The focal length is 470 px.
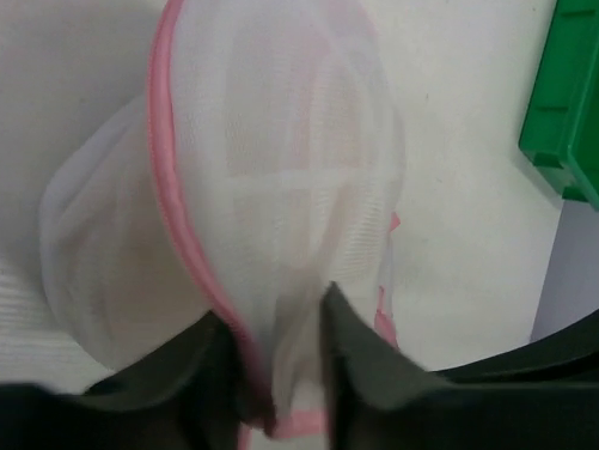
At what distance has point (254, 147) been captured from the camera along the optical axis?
13.3cm

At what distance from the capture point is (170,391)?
0.224 feet

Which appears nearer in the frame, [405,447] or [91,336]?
[405,447]

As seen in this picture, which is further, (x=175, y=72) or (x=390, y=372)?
(x=175, y=72)

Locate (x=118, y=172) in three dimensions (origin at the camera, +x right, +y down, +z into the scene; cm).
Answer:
(-7.6, -2.2, 19.8)

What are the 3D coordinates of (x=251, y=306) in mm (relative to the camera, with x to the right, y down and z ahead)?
(-12, 21, 120)

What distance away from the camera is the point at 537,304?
0.71 meters

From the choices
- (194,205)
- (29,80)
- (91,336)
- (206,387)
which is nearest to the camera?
(206,387)

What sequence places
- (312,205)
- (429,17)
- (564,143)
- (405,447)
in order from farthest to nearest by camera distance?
(564,143), (429,17), (312,205), (405,447)

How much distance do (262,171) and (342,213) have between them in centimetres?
3.3

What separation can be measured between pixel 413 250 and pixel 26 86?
0.32 meters

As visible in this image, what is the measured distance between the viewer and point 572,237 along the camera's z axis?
746 millimetres

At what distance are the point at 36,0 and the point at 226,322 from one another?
162 mm

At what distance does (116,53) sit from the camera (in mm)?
211

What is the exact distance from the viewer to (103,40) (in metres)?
0.21

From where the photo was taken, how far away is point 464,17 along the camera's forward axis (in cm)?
41.6

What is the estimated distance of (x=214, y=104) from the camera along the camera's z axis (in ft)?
0.42

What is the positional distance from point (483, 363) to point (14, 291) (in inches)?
7.84

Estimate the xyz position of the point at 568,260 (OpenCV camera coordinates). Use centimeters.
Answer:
(44.1, 5.8, 74.4)

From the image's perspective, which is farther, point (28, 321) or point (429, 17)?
point (429, 17)

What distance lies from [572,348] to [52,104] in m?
0.23

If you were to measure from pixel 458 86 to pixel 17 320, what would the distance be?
0.39 metres

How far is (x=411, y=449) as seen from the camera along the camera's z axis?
0.136 ft
